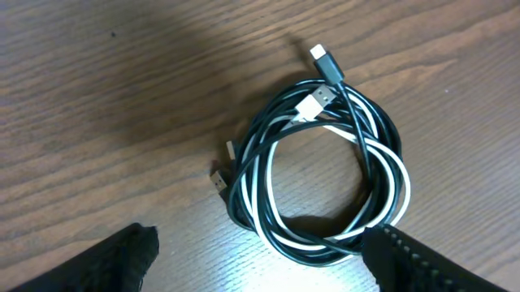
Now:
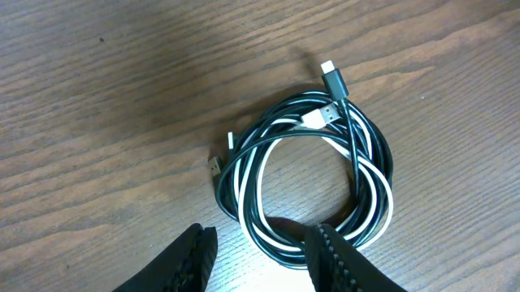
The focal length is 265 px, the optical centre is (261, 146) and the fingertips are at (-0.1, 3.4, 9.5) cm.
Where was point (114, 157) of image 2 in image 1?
[131, 161]
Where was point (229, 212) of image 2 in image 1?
[243, 224]
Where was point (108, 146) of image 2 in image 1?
[125, 149]
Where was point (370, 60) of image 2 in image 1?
[393, 53]
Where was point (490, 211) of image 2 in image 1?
[513, 206]
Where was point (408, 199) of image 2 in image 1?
[434, 196]
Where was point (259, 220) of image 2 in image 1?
[277, 227]
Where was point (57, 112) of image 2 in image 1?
[67, 113]
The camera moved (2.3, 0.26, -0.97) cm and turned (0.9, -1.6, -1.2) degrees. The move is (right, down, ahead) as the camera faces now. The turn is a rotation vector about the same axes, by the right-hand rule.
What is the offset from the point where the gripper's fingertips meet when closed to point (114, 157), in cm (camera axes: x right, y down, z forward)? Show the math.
Match in image 1: (131, 161)
Lens distortion: small
Without the rotation = (131, 161) rotated by (-0.9, 1.6, 1.2) degrees = (140, 162)
Shift in x = 140 - 114 = 26 px
Pixels from centre = 140 - 261 = -121 px
Depth = (focal length * move right - pixels from centre * move ahead) / shift = (265 * 2.3 - (-121) * (-0.97)) / 26 = (609.5 - 117.37) / 26 = 492.13 / 26 = 18.9 cm
Right of the camera = (x - centre x) * depth / focal length = (114 - 261) * 18.9 / 265 = -10.5 cm
Down from the camera = (y - centre y) * depth / focal length = (157 - 146) * 18.9 / 265 = 0.8 cm
Offset = (right, down, depth) - fingertips = (-10.5, 0.8, 18.9) - (-0.1, 3.4, 9.5) = (-10.4, -2.6, 9.4) cm
Between the fingers? no
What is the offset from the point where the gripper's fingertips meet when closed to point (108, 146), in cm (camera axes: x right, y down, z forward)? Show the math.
Match in image 1: (125, 149)
Lens distortion: small
Without the rotation = (125, 149) rotated by (-0.9, 1.6, 1.2) degrees = (134, 150)
Shift in x = 134 - 108 = 26 px
Pixels from centre = 134 - 261 = -127 px
Depth = (focal length * move right - pixels from centre * move ahead) / shift = (265 * 2.3 - (-127) * (-0.97)) / 26 = (609.5 - 123.19) / 26 = 486.31 / 26 = 18.7 cm
Right of the camera = (x - centre x) * depth / focal length = (108 - 261) * 18.7 / 265 = -10.8 cm
Down from the camera = (y - centre y) * depth / focal length = (146 - 146) * 18.7 / 265 = 0.0 cm
Offset = (right, down, depth) - fingertips = (-10.8, 0.0, 18.7) - (-0.1, 3.4, 9.5) = (-10.7, -3.4, 9.2) cm
Between the fingers? no
